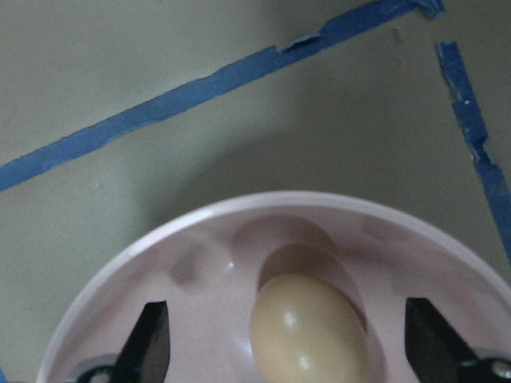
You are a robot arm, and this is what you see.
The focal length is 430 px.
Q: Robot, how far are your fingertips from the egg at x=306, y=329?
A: It's 1.0 centimetres.
